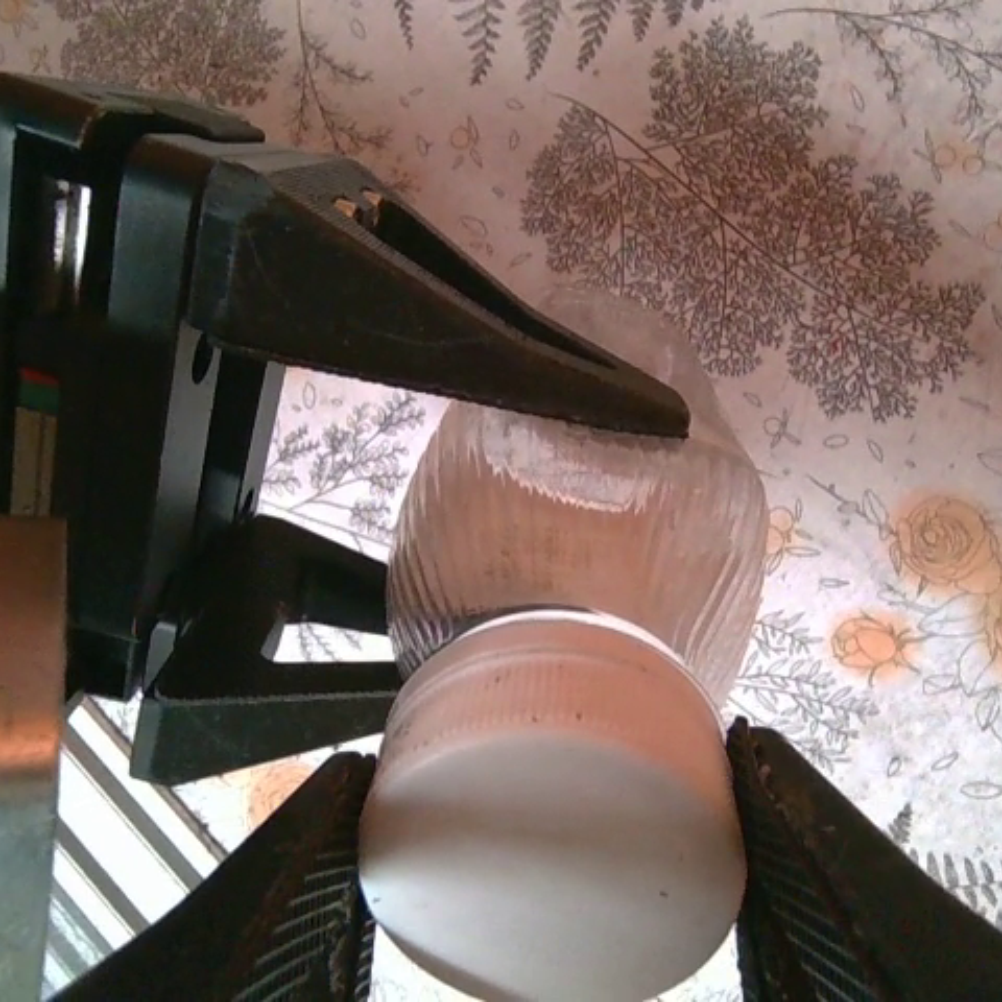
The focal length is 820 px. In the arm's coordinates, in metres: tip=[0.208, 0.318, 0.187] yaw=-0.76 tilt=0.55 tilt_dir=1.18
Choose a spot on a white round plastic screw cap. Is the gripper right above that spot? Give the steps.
White round plastic screw cap: at (552, 783)
Where the gripper would land: (546, 780)
Offset right in the image: about 0.004 m
Offset up in the image: about 0.006 m
Image right, in the arm's axes = (cos(yaw), sin(yaw)) = (cos(-0.76), sin(-0.76)) = (0.725, -0.689)
Image up, in the arm's axes = (-sin(yaw), cos(yaw)) = (0.689, 0.725)
Move = offset right * image right + offset up * image up = 0.004 * (0.725, -0.689) + 0.006 * (0.689, 0.725) = (0.007, 0.002) m
New position = tip + move = (0.208, 0.318) + (0.007, 0.002) = (0.215, 0.320) m
Distance to move = sqrt(0.007^2 + 0.002^2) = 0.007 m
Lined up (within 0.02 m)? 0.007 < 0.02, so yes
